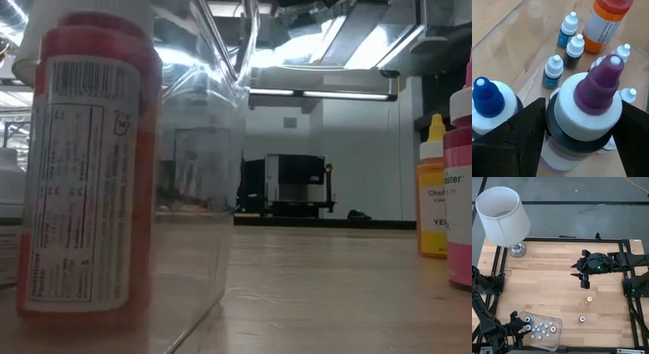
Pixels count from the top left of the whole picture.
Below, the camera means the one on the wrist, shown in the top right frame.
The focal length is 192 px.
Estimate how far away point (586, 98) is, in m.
0.071
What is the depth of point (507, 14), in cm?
24.7
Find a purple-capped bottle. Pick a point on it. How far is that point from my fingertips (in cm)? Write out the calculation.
Where the fingertips would meet: pixel (571, 106), depth ~ 11.0 cm
Purple-capped bottle: pixel (590, 92), depth ~ 6.9 cm
Forward = object depth - fingertip depth = 6.9 - 11.0 = -4.1 cm
Right of the fingertips ~ 0.3 cm
Down from the fingertips ~ -1.2 cm
Straight-line distance = sqrt(forward**2 + right**2 + down**2) = sqrt((-4.1)**2 + 0.3**2 + (-1.2)**2) = 4.3 cm
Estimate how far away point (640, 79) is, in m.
0.234
